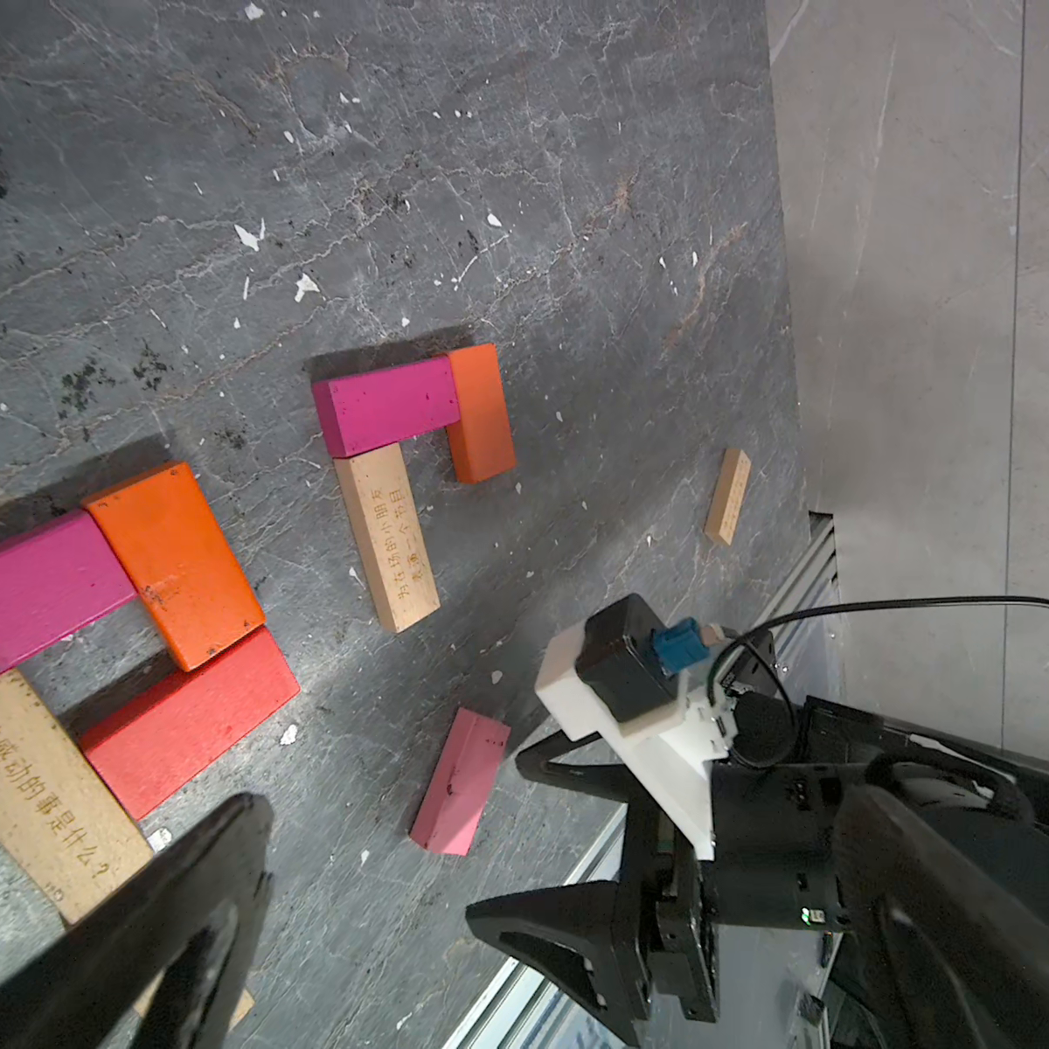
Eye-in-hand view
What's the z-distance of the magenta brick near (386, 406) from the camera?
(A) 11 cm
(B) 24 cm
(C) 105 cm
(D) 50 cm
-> B
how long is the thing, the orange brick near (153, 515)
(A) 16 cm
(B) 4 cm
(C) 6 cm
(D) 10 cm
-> C
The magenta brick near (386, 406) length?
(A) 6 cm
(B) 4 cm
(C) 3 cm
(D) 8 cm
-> A
